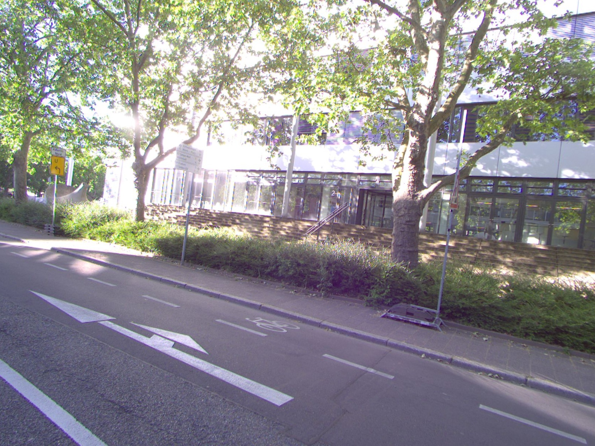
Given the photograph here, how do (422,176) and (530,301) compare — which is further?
(422,176)

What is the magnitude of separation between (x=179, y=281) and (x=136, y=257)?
3.79m

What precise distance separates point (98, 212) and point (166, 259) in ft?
17.6

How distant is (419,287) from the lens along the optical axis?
25.7ft

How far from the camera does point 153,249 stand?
12.4 meters

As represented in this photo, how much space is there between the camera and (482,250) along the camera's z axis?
1423 cm

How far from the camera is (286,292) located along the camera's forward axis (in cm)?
902

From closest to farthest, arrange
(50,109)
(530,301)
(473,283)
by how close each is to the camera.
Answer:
(530,301)
(473,283)
(50,109)

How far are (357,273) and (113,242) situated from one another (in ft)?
31.9

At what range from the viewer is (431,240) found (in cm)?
1550

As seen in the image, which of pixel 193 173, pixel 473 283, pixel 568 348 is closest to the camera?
pixel 568 348

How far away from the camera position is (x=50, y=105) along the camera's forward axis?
16.7 meters

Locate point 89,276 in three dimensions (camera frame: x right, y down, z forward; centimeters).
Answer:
(-473, 118, 824)

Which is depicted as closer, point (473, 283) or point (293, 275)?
point (473, 283)

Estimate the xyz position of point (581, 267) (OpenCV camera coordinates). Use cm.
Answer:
(952, 144, 1241)

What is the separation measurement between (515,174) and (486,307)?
539 inches

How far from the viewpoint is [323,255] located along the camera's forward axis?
9.27 metres

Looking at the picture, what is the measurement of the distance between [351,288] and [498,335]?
3090 millimetres

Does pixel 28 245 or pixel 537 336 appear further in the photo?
pixel 28 245

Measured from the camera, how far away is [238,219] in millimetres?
21054

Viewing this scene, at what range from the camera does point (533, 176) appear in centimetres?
1790

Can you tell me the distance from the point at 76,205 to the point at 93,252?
5.57m

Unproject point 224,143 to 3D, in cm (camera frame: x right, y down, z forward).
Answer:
(-319, -334, 1613)
